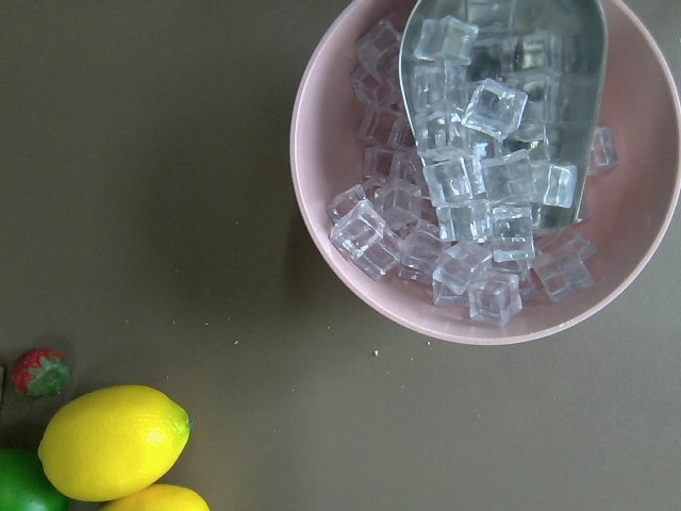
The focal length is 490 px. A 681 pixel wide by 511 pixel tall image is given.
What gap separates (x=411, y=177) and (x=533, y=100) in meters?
0.076

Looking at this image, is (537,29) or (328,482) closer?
(537,29)

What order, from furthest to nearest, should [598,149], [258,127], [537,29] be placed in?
[258,127] → [598,149] → [537,29]

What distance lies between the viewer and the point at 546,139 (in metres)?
0.257

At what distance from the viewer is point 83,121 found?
13.58 inches

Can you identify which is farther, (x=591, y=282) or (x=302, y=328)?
(x=302, y=328)

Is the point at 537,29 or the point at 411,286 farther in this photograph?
the point at 411,286

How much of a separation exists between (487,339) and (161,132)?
256 mm

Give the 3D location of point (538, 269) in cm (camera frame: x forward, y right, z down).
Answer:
(27.4, 11.0, 0.9)

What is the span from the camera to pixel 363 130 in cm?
32.1

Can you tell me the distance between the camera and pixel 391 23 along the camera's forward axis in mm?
274

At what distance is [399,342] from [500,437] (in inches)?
3.86

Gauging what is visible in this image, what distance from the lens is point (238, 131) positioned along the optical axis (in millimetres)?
345

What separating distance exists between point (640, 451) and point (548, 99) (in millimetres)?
261

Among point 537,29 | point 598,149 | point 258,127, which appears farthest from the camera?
point 258,127

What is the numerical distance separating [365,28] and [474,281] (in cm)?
15.1

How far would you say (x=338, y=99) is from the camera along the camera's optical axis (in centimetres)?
29.3

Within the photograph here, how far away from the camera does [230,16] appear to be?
13.54 inches

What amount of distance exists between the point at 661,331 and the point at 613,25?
0.214 metres

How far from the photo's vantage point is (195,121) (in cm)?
34.5

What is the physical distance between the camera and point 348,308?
1.137 feet

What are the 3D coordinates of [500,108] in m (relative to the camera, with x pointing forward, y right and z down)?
(0.249, 0.080, -0.074)

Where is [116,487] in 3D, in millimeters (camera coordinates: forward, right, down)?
(291, -134, 138)
